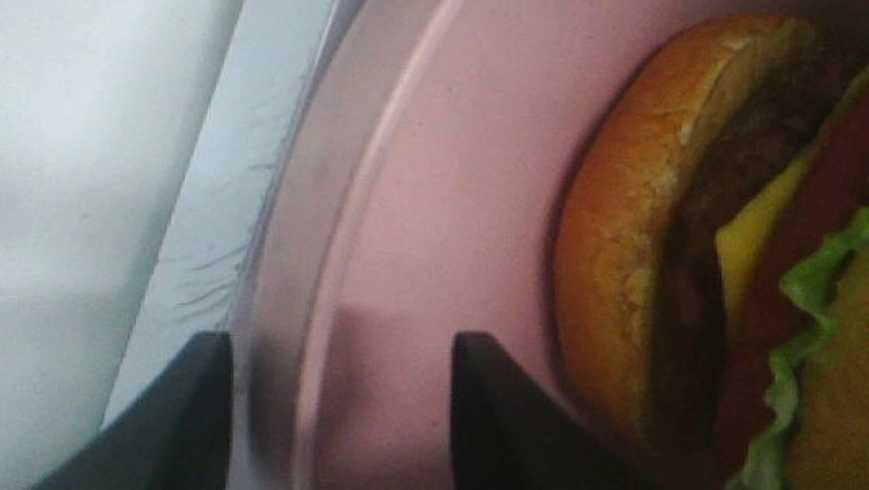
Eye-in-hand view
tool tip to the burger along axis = 6.7 cm
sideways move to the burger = 8.5 cm to the right
